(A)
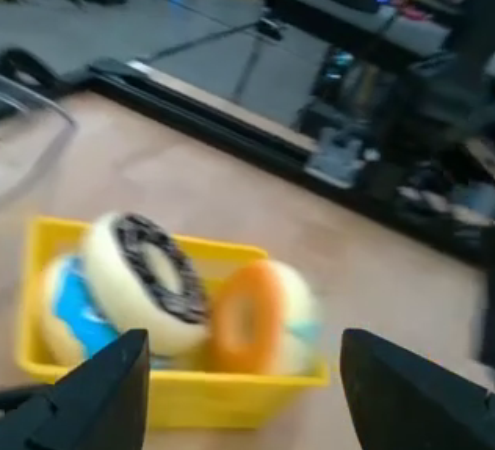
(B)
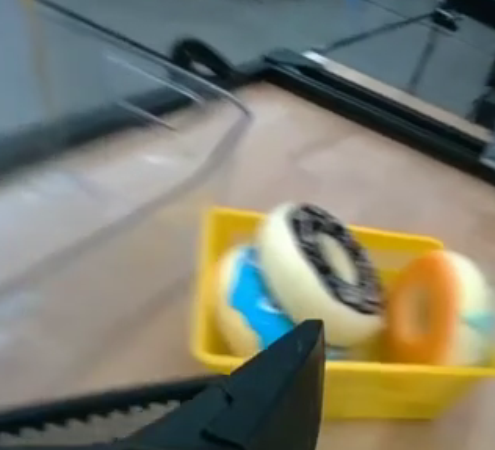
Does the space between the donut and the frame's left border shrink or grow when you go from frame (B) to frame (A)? Shrink
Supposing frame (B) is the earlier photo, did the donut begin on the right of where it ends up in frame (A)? Yes
